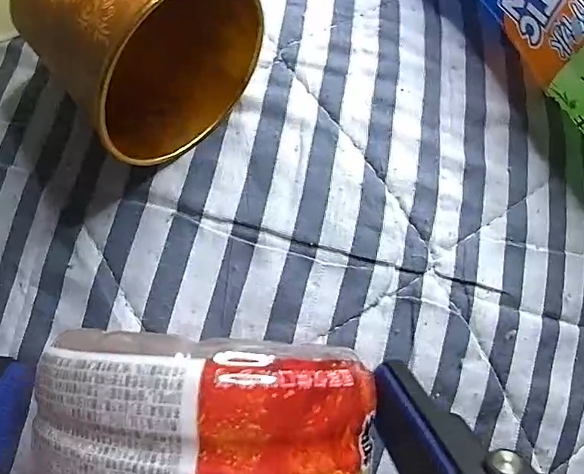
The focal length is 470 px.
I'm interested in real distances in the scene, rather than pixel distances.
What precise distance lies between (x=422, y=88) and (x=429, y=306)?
9.3 cm

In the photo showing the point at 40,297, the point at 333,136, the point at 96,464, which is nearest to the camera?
the point at 96,464

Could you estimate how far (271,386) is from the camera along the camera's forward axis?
3.11 inches

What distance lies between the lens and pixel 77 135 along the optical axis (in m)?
0.176

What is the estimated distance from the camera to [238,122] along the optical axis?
18.2 centimetres

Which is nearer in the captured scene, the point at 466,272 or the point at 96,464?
the point at 96,464

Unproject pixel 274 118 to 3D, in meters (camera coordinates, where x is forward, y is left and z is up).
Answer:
(0.183, 0.006, 0.048)

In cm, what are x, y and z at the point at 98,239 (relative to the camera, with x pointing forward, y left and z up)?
(16.6, 7.3, -0.1)

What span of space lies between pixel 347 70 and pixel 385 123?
0.029m

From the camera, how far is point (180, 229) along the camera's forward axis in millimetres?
169

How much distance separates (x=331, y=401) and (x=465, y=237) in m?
0.115

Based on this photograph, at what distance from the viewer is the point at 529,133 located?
192 millimetres

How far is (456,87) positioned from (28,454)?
0.235m

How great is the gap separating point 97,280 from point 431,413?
12.6cm

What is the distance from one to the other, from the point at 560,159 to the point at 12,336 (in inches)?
9.73

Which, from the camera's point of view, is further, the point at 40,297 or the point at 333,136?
the point at 333,136

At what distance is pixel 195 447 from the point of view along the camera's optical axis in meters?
0.073

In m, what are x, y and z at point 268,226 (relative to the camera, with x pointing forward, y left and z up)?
(0.172, 0.009, 0.004)

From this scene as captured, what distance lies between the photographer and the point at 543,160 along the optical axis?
19.0 centimetres

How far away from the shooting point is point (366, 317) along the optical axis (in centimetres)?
16.7

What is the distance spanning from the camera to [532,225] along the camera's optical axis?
18.1 centimetres

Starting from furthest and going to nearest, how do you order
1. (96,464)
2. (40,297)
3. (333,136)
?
(333,136) > (40,297) > (96,464)
